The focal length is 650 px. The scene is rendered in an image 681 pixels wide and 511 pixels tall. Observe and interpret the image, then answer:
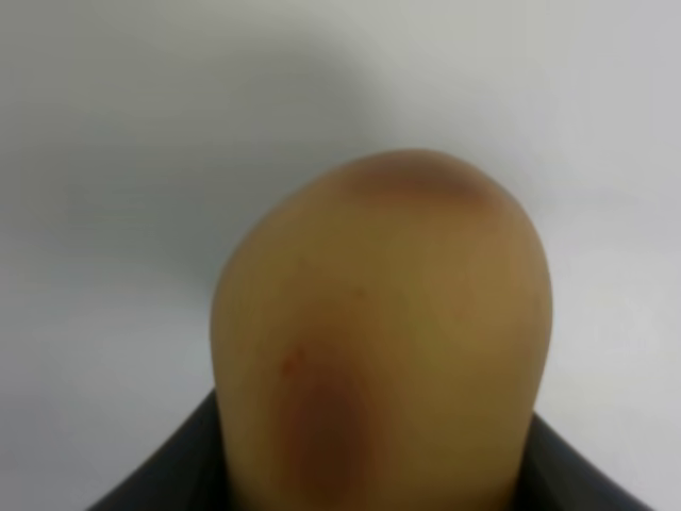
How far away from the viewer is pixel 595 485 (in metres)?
0.102

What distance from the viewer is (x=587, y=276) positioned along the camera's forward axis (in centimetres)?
17.7

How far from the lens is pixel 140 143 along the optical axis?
0.172 m

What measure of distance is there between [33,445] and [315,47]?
0.141 metres

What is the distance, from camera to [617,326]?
0.593ft

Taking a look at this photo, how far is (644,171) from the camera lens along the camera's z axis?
0.555 feet

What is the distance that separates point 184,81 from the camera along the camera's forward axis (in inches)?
6.56

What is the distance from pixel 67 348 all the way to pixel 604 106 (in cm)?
16.1

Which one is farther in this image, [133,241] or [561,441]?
[133,241]

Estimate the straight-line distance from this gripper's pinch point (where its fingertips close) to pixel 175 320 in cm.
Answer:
8.3

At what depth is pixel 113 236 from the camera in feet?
0.589

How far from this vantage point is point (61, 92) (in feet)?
0.552

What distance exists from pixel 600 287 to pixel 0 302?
6.59 inches

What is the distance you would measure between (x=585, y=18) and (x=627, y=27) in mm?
10

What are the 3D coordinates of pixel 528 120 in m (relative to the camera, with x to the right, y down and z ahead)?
(0.047, -0.035, 0.167)

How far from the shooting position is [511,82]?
16.4cm

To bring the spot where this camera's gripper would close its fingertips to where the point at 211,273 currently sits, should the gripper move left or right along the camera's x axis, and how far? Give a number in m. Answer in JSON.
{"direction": "left", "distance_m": 0.039}

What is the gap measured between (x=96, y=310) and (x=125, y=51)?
0.235ft

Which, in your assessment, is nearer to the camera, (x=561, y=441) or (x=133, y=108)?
(x=561, y=441)

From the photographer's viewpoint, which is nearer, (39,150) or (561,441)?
(561,441)

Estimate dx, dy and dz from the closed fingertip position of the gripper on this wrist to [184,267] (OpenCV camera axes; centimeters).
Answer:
(-4.7, -2.7, 6.1)

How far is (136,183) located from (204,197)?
0.018 meters

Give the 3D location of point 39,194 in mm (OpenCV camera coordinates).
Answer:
(-82, -17, 176)

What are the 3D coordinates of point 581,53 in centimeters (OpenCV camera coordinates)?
(5.9, -5.0, 16.2)
